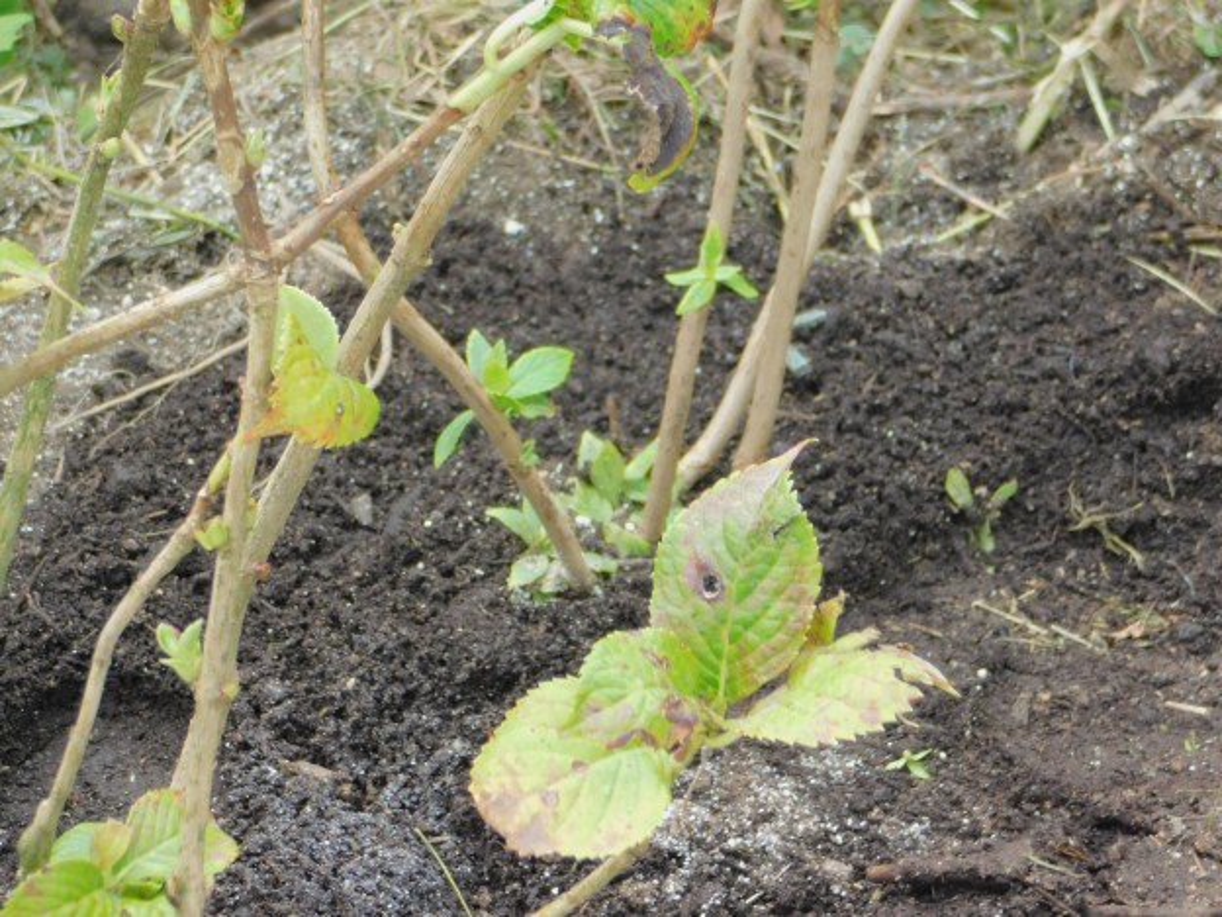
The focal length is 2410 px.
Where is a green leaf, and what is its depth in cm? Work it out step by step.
Location: (739, 580)
Edge pixels: (719, 708), (756, 465)
Span in pixels = √((756 - 719)² + (708 - 465)²) = 246 px
Physical span ≈ 6.7 cm
Depth = focal length × physical span / span in pixels = 2410 × 6.7 / 246 = 65.6 cm
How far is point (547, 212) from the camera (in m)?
1.212
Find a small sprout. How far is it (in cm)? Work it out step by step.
Location: (508, 386)
Edge pixels: (433, 447), (563, 347)
Span in pixels = √((563 - 433)² + (447 - 347)²) = 164 px
Physical span ≈ 6.2 cm
Depth = focal length × physical span / span in pixels = 2410 × 6.2 / 164 = 91.1 cm
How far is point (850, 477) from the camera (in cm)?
106.7
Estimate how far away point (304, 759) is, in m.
0.916
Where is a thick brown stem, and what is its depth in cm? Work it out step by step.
Location: (96, 682)
Edge pixels: (22, 870), (202, 490)
Span in pixels = √((202 - 22)² + (870 - 490)²) = 420 px
Physical span ≈ 12.4 cm
Depth = focal length × physical span / span in pixels = 2410 × 12.4 / 420 = 71.2 cm
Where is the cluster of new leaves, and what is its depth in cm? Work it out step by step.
Location: (692, 678)
Edge pixels: (496, 827), (817, 584)
Span in pixels = √((817 - 496)² + (827 - 584)²) = 403 px
Physical span ≈ 10.7 cm
Depth = focal length × physical span / span in pixels = 2410 × 10.7 / 403 = 64.0 cm
